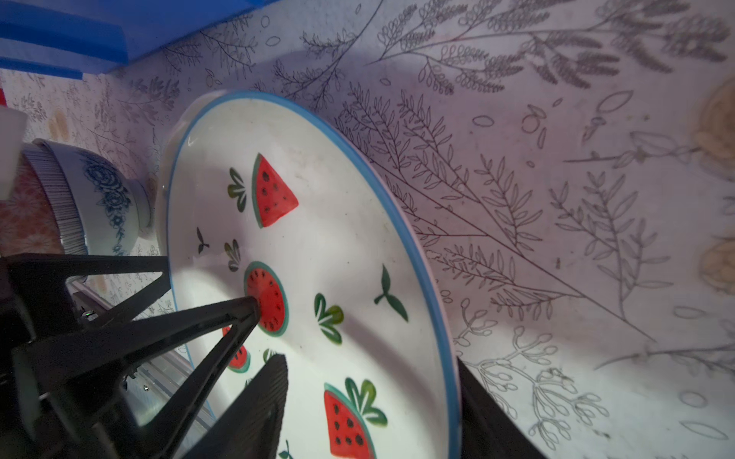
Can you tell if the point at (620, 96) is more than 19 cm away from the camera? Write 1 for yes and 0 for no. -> 0
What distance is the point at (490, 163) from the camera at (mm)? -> 106 mm
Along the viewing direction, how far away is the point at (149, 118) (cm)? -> 22.7 cm
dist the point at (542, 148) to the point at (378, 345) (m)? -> 0.095 m
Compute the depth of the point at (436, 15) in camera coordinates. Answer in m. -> 0.106 m
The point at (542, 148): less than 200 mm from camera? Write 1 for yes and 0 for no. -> 1
